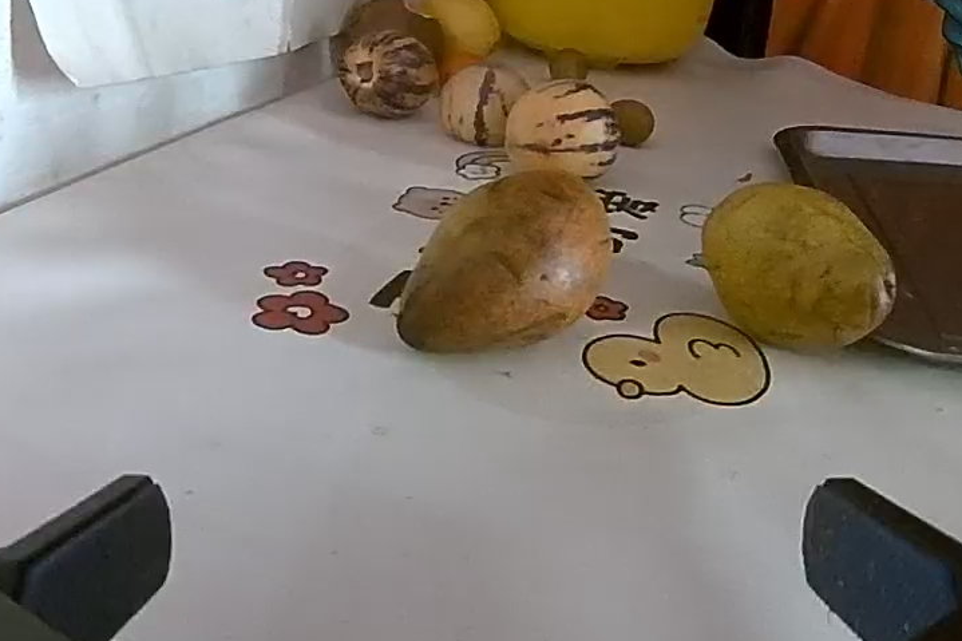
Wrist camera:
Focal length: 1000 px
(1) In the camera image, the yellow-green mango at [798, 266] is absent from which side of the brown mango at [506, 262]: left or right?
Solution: left
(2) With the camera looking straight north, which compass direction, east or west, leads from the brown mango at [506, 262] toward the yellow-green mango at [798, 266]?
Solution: east
